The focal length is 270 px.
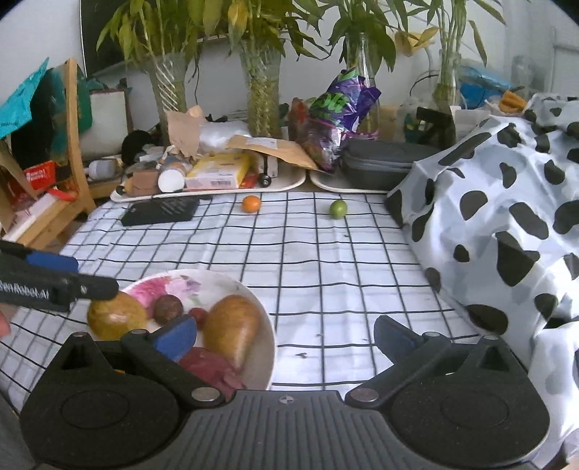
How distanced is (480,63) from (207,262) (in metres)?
1.173

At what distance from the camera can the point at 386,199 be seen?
1.504 feet

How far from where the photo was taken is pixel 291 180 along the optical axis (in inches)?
20.02

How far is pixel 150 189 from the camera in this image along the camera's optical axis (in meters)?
0.480

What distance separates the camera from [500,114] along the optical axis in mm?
368

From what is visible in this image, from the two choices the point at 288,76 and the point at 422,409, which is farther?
the point at 288,76

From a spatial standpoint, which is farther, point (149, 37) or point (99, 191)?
point (99, 191)

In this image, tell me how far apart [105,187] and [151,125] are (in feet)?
1.205

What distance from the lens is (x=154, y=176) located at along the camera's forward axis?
47.6cm

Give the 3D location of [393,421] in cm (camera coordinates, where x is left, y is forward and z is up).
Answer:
(-2.3, 4.6, -3.6)

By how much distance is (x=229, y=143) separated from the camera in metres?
0.452

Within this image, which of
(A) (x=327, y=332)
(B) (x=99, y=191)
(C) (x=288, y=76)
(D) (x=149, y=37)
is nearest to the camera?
(A) (x=327, y=332)

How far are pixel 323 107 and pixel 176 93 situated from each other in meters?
0.355

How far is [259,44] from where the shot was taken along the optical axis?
16.66 inches

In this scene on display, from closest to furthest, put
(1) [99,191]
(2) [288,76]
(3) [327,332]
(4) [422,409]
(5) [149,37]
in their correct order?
(4) [422,409]
(3) [327,332]
(5) [149,37]
(1) [99,191]
(2) [288,76]

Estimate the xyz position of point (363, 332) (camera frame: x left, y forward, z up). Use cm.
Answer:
(-7.5, 25.0, -7.9)

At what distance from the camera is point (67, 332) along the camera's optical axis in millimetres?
247

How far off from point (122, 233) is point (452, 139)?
65.6 cm

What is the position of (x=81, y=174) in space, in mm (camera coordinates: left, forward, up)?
(716, 721, 271)

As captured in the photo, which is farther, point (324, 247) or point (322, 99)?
point (322, 99)

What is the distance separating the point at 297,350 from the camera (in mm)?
240

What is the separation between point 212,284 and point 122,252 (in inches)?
7.89

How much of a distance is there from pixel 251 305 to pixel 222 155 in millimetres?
412
